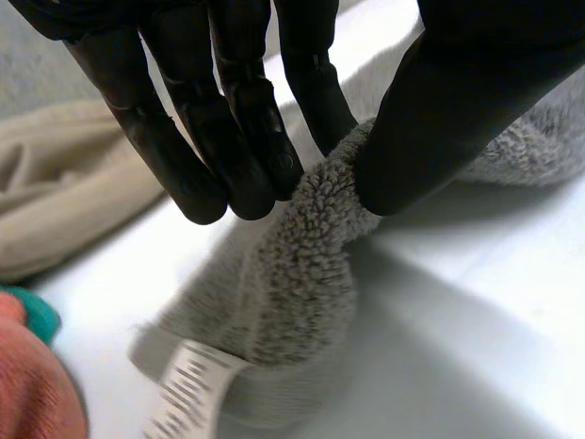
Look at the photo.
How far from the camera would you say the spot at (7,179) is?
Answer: 28.7 cm
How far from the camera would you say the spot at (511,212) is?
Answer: 15.7 cm
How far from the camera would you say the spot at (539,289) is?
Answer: 12.9 cm
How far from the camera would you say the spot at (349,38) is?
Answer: 50.1 cm
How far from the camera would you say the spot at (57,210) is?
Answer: 25.4 cm
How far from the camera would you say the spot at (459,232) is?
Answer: 15.7 cm
